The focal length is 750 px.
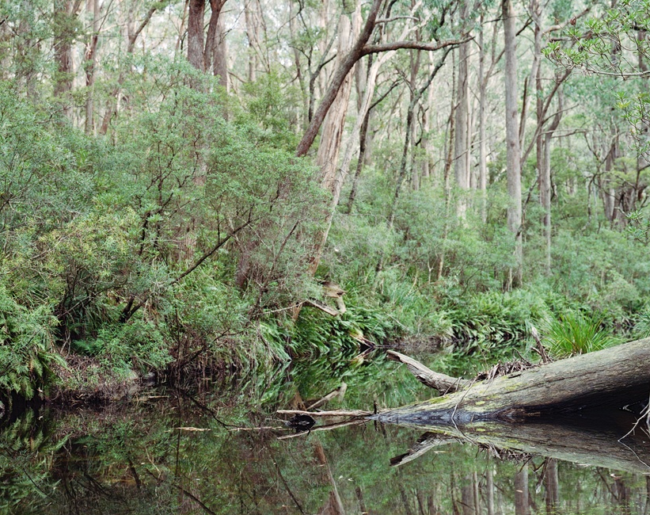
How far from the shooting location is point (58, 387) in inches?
334

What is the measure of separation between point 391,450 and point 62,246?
165 inches

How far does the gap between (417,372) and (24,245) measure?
4339 mm

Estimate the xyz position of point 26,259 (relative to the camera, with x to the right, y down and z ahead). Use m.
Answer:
(-3.16, 0.02, 7.93)

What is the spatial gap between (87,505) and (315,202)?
6488mm

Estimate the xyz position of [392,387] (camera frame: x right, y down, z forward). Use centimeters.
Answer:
(91, 176, 1020)

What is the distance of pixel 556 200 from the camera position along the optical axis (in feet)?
106

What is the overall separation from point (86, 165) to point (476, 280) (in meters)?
12.2

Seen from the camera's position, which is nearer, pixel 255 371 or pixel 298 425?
pixel 298 425

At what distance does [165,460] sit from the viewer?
592 centimetres

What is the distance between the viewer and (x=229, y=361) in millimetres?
10767

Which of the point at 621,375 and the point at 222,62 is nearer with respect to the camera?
the point at 621,375

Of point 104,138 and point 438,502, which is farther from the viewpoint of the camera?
point 104,138

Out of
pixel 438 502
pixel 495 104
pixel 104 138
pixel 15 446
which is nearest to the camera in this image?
pixel 438 502

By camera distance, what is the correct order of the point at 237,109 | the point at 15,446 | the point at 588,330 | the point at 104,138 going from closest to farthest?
the point at 15,446
the point at 588,330
the point at 104,138
the point at 237,109

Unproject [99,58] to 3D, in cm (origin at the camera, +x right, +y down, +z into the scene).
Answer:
(-646, -570, 2137)

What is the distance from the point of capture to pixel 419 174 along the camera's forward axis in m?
26.8

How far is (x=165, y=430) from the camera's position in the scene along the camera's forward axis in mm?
7109

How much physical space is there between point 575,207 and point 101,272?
27848 mm

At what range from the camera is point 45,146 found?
8440 millimetres

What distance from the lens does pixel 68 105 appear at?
12411mm

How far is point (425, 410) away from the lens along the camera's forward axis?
23.9 feet

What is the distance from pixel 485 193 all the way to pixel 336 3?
762 cm
